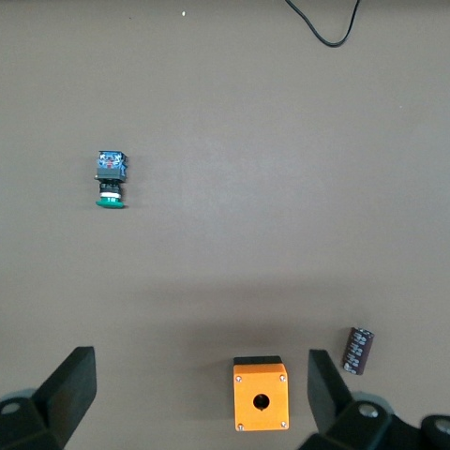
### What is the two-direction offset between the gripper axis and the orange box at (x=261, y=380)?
Right: 57 millimeters; down: 184 millimeters

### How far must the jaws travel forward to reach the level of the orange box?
About 304 millimeters

